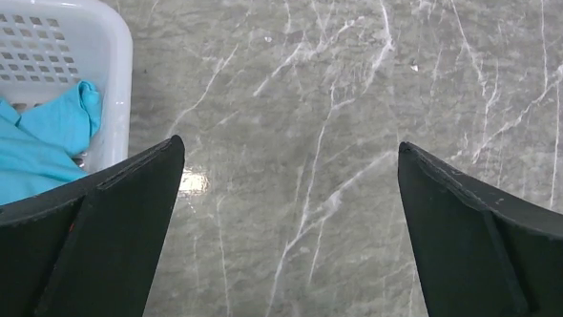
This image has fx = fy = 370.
the cloth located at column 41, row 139 L/R of the gripper = left
the cloth distance along gripper axis (centimetres) = 8.3
